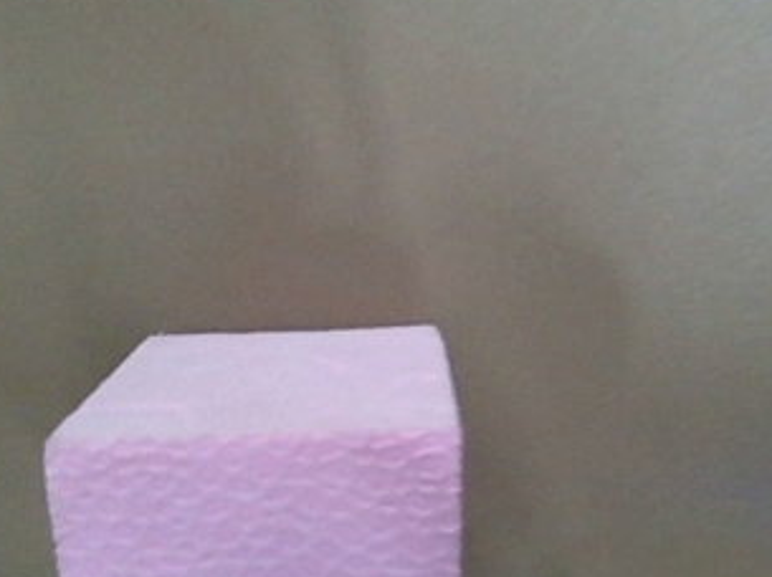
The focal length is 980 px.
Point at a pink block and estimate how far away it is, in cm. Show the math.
Location: (254, 487)
Edge pixels: (60, 572), (460, 556)
Span in pixels = √((460 - 60)² + (572 - 556)²) = 400 px
Actual span ≈ 6.0 cm
Depth = focal length · actual span / span in pixels = 980 · 6.0 / 400 = 14.7 cm
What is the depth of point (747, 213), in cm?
18.7
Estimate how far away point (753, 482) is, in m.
0.20
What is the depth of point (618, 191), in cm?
18.8
